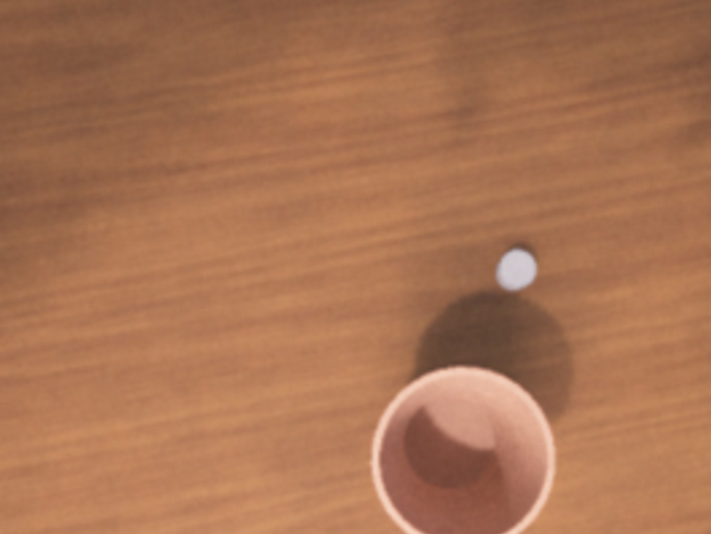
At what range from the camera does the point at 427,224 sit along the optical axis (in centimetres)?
44.5

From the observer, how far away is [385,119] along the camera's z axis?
1.497ft

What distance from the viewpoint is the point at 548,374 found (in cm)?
42.6

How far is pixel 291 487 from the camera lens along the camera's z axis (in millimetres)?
425

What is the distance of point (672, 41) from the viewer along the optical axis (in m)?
0.454

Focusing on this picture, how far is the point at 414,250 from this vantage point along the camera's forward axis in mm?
443

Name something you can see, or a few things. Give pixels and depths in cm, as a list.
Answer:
- cup (462, 460): 41.7 cm
- cap (516, 269): 42.1 cm

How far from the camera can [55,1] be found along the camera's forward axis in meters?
0.479
